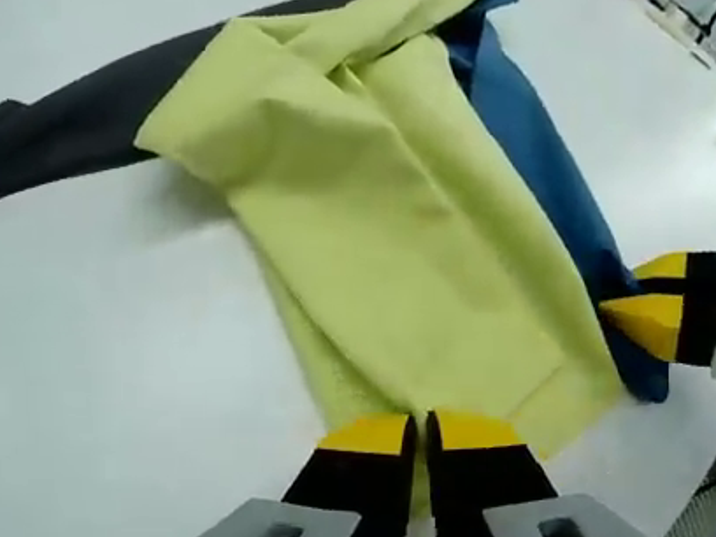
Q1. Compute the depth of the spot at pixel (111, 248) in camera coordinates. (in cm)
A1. 13.4 cm

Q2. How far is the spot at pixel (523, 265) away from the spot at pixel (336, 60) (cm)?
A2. 13.8 cm

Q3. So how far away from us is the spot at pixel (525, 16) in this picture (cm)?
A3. 32.3 cm

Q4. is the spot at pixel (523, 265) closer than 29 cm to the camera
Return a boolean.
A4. true

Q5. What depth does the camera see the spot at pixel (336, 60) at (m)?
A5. 0.172 m

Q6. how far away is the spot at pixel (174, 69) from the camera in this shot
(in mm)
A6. 177 mm

